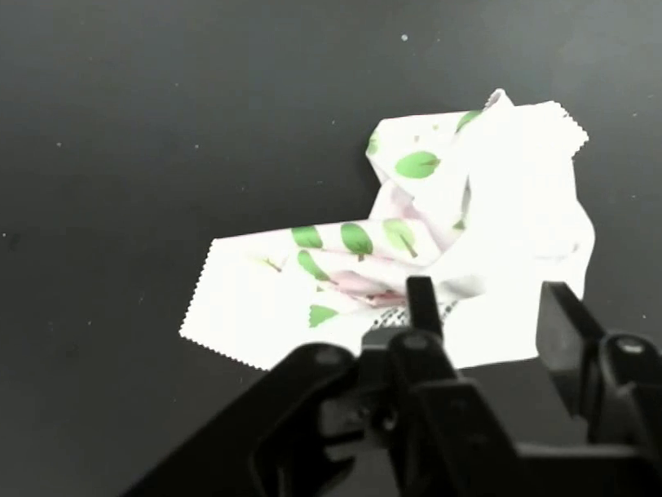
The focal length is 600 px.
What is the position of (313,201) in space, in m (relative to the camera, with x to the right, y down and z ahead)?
(-0.008, -0.023, 0.296)

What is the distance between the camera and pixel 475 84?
0.926 feet

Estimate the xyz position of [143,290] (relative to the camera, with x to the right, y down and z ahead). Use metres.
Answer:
(-0.093, 0.021, 0.308)

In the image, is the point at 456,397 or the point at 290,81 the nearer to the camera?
the point at 456,397

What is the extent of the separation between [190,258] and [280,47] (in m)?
0.111

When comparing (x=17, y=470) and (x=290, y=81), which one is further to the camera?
(x=17, y=470)

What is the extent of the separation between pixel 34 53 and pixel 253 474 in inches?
10.65

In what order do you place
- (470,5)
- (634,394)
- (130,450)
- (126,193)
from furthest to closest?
1. (130,450)
2. (126,193)
3. (470,5)
4. (634,394)

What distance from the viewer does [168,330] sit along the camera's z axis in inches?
12.22

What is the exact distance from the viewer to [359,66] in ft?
0.934

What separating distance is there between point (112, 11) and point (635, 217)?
270mm

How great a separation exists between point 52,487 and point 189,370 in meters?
0.098

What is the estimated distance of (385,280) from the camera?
279mm

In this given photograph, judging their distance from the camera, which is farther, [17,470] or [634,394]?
[17,470]

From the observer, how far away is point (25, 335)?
1.034 feet

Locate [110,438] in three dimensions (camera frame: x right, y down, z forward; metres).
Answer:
(-0.113, 0.099, 0.321)

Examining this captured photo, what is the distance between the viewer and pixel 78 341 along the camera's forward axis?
314mm

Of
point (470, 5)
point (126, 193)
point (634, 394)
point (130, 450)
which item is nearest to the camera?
point (634, 394)

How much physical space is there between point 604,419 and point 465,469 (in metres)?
0.053

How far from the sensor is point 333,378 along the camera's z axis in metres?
0.113

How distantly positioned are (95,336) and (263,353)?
3.36 inches

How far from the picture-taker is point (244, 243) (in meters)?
0.299

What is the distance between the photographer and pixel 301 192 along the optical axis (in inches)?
11.63
